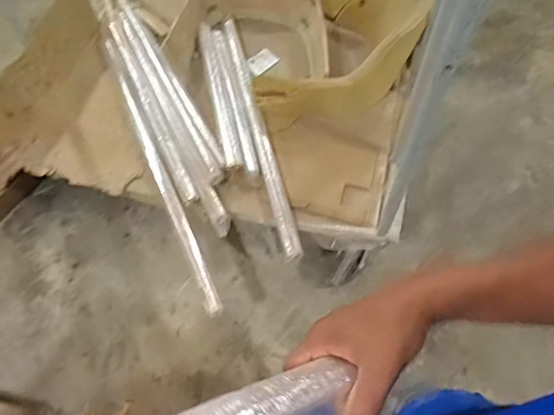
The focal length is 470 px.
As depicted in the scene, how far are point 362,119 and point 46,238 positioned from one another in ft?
3.88

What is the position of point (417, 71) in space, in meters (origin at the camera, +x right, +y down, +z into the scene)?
(0.478, -0.466, 1.590)

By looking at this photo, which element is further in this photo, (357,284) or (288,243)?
(357,284)

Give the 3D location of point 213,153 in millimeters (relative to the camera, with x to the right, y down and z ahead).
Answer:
(-190, -163, 1401)

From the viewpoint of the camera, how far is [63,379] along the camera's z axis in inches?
55.94

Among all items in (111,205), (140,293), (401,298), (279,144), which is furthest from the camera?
(111,205)

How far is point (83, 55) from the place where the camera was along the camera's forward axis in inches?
62.62

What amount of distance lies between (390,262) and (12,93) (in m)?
1.30

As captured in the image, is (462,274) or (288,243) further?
(288,243)

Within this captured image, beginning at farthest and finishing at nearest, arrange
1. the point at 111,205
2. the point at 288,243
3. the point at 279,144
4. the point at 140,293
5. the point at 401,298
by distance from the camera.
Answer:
1. the point at 111,205
2. the point at 140,293
3. the point at 279,144
4. the point at 288,243
5. the point at 401,298

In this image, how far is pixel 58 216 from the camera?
5.580ft

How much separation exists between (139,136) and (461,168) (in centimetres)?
111.8

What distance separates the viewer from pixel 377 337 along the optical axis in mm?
380

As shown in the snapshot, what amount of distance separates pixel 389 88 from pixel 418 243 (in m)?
0.53

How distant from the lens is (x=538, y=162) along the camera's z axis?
5.824ft

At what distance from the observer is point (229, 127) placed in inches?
56.61

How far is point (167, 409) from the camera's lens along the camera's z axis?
4.416ft

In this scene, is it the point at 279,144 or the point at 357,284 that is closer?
the point at 279,144

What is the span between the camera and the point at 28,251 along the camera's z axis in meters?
1.63

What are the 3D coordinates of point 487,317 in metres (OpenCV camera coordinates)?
(0.179, 0.094, 0.396)

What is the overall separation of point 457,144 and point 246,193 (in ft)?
2.83

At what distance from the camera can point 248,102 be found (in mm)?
1482

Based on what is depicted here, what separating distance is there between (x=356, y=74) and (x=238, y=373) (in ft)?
3.27
